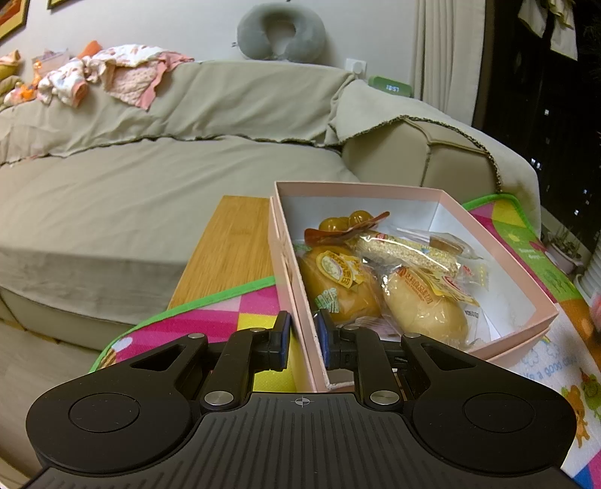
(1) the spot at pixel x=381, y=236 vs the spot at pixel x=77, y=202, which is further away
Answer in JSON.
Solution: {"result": "spot at pixel x=77, y=202"}
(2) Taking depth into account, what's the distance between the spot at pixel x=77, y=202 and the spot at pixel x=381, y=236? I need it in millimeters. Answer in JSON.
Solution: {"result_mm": 614}
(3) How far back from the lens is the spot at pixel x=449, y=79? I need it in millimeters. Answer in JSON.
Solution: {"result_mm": 625}
